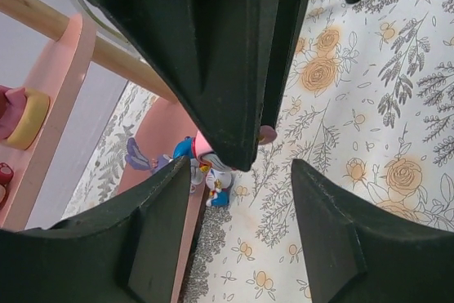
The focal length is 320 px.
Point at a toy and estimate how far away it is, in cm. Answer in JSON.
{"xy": [18, 110], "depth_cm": 24.9}
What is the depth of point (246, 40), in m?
0.102
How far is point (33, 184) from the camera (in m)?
0.247
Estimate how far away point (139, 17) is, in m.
0.119
